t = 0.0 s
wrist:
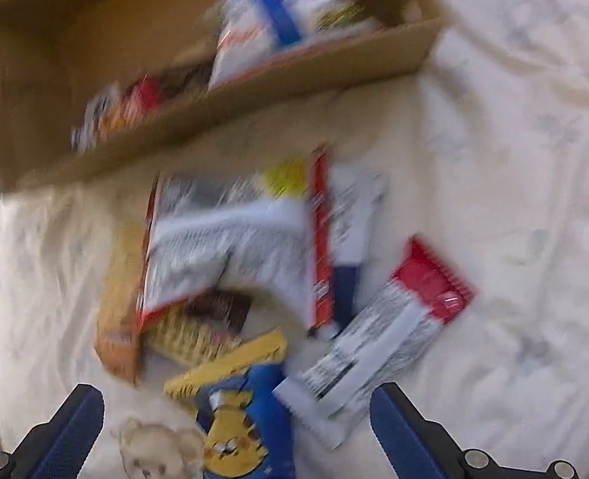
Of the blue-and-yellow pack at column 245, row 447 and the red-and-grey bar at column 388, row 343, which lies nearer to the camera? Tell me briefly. The blue-and-yellow pack, it seems.
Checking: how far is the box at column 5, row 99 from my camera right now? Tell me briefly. About 18.6 centimetres.
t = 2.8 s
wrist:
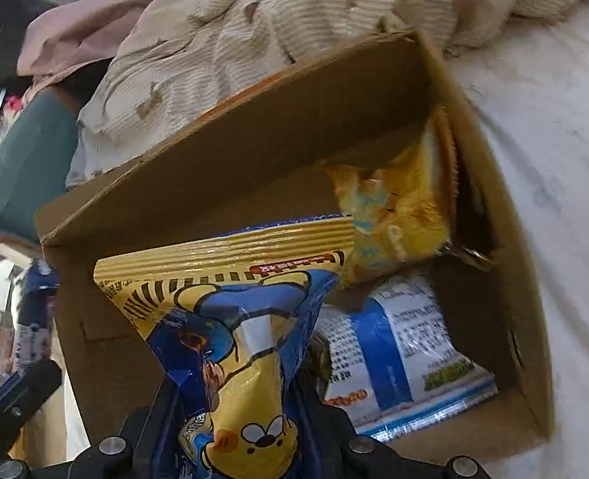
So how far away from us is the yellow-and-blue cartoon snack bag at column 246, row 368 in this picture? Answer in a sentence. The depth is 7.6 centimetres.
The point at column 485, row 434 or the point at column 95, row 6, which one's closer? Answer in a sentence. The nearer one is the point at column 485, row 434.
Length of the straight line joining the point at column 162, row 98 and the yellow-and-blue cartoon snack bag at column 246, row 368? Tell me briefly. Roughly 56.6 centimetres in a straight line.
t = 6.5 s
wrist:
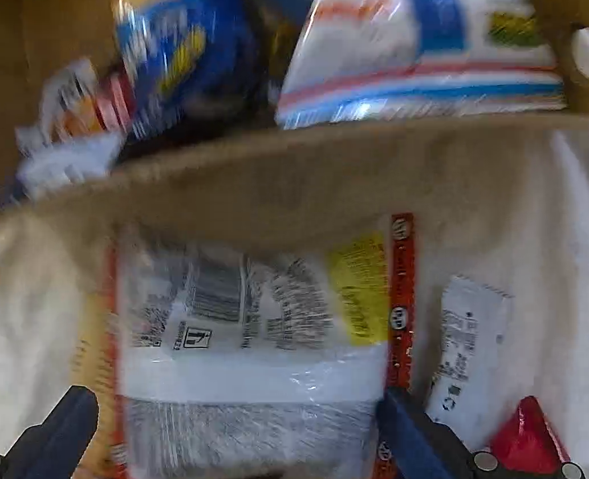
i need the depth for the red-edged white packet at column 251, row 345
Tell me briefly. Somewhere near 9.5 centimetres.
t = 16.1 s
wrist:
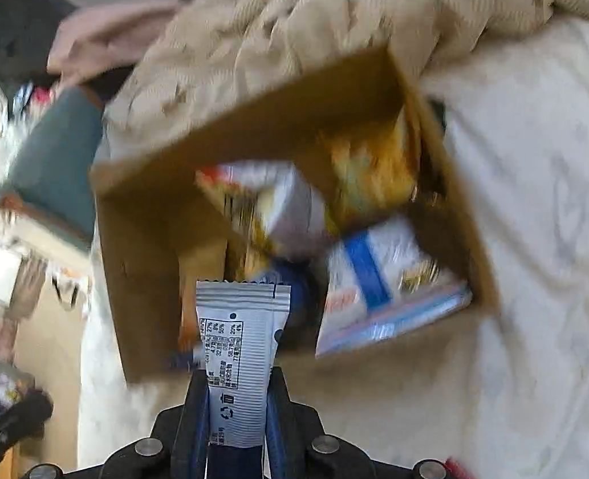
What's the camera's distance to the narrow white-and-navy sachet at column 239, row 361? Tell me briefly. Approximately 10.5 centimetres.
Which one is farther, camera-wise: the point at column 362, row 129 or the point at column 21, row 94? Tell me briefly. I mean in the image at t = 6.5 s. The point at column 21, row 94.
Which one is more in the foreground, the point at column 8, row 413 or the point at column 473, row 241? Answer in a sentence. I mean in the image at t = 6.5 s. The point at column 473, row 241 sits closer.
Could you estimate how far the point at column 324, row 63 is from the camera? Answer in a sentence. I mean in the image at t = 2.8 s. It's about 14.3 centimetres away.
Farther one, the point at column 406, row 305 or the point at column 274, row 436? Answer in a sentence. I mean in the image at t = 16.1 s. The point at column 406, row 305 sits farther back.
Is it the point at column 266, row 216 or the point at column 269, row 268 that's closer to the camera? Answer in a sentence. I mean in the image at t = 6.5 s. That's the point at column 269, row 268.
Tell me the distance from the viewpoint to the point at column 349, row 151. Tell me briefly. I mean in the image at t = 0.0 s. Somewhere near 20.3 centimetres.
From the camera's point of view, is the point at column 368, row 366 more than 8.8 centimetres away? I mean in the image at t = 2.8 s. Yep.
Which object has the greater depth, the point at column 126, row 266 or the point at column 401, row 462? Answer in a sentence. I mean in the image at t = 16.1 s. My answer is the point at column 126, row 266.
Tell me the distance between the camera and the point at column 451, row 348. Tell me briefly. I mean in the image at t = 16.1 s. Somewhere near 23.9 centimetres.
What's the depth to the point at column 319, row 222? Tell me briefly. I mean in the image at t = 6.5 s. Looks like 13.6 centimetres.
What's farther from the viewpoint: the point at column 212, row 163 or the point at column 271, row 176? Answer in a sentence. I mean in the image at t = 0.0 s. The farther one is the point at column 212, row 163.
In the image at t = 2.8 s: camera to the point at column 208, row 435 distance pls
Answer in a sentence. The point at column 208, row 435 sits about 7.5 centimetres away.
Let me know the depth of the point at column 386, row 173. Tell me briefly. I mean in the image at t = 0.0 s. Somewhere near 19.3 centimetres.
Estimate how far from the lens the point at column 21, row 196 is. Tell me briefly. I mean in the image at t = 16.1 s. Close to 48.8 centimetres.
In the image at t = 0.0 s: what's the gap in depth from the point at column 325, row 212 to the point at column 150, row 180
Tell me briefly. Around 6.1 centimetres deeper.
